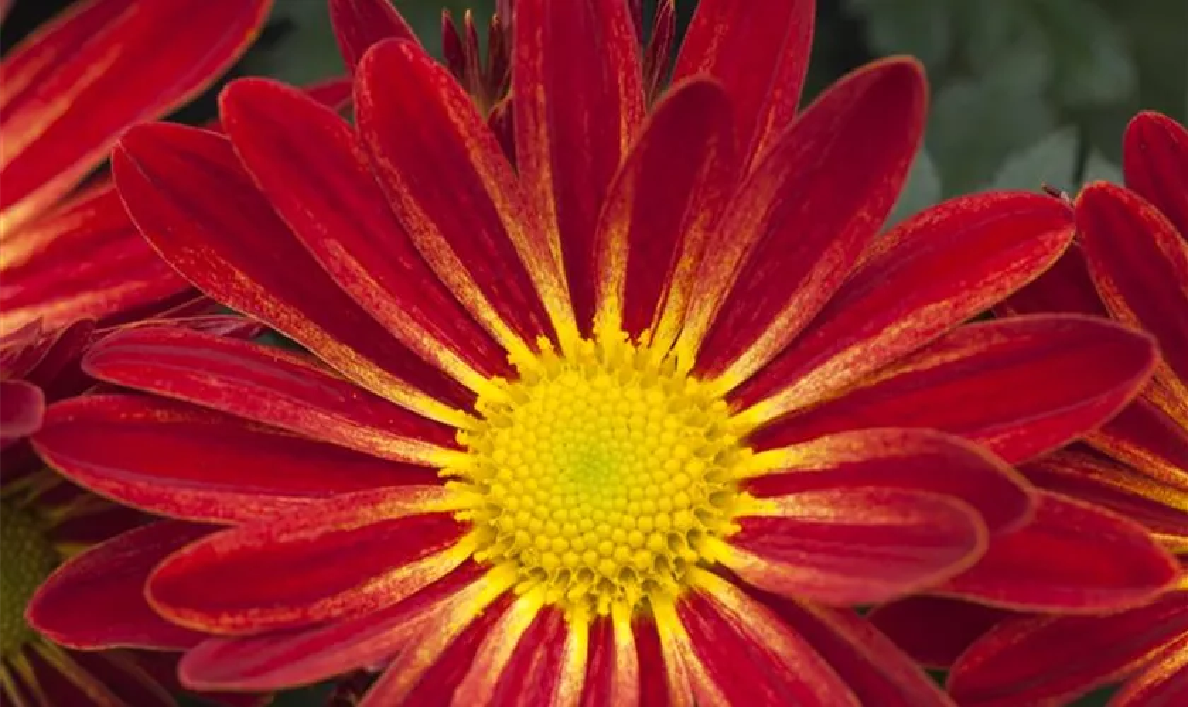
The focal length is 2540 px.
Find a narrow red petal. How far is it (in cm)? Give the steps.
Location: (201, 460)
Edge pixels: (34, 440), (430, 482)
Span in the image = sqrt((430 - 34)**2 + (482 - 440)**2) = 398 px
Real span ~ 2.2 cm
Depth = focal length * real span / span in the image = 2540 * 2.2 / 398 = 14.0 cm
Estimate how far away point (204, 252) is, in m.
0.142
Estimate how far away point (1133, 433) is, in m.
0.146
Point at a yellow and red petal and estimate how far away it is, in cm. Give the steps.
Location: (1002, 383)
Edge pixels: (753, 434), (1157, 358)
Span in the image = sqrt((1157 - 753)**2 + (434 - 358)**2) = 411 px
Real span ~ 2.2 cm
Depth = focal length * real span / span in the image = 2540 * 2.2 / 411 = 13.6 cm
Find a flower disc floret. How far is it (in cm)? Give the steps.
Location: (601, 477)
Edge pixels: (466, 513), (743, 448)
Span in the image = sqrt((743 - 466)**2 + (513 - 448)**2) = 285 px
Real span ~ 1.7 cm
Depth = focal length * real span / span in the image = 2540 * 1.7 / 285 = 15.2 cm
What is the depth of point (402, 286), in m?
0.147
